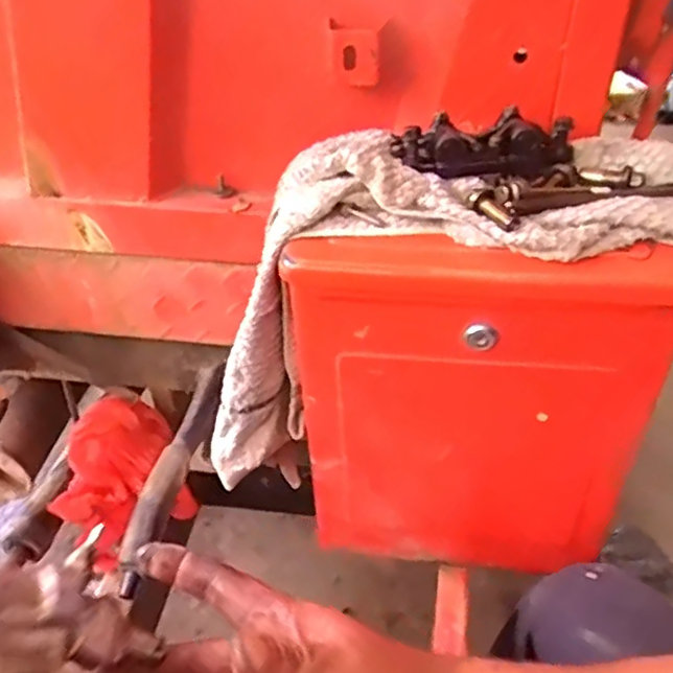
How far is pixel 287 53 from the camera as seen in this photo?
594 mm

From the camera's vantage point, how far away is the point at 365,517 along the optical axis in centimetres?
61.8

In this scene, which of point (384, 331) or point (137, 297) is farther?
point (137, 297)

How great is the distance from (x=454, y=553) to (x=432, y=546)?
21 mm

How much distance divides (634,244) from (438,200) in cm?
13.0

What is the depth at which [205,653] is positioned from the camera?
367 mm

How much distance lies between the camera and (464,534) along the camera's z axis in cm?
60.5

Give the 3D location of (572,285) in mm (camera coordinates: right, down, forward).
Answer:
(150, -32, 439)

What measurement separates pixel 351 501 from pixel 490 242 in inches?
10.76

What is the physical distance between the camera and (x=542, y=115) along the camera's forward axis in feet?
2.029

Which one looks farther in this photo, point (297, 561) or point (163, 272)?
point (297, 561)

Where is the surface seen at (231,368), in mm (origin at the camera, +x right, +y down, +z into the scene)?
(-81, 25, 532)

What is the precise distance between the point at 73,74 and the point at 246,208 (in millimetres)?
185

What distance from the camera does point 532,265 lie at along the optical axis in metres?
0.446

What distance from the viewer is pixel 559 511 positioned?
578mm

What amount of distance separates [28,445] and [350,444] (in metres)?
0.603

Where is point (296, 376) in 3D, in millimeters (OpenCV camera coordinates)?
(-32, 32, 545)

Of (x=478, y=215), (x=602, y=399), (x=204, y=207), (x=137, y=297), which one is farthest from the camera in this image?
(x=137, y=297)

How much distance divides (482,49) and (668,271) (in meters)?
0.308

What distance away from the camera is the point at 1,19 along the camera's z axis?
587mm

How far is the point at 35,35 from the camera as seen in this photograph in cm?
58.5

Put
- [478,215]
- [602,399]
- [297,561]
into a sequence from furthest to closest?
[297,561] → [602,399] → [478,215]
